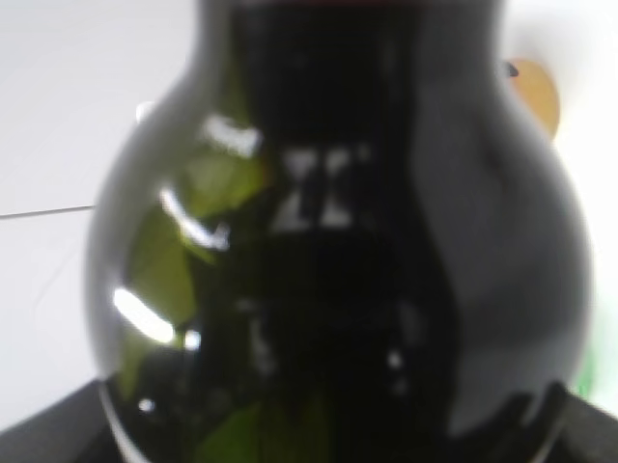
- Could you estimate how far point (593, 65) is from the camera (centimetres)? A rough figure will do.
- 19 cm
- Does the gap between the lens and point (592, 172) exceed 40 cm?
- No
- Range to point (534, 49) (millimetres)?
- 229 mm
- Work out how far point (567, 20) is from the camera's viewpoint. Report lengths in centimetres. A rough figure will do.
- 21 cm
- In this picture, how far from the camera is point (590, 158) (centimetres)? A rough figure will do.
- 20 cm
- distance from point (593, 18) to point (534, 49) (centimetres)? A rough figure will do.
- 4 cm
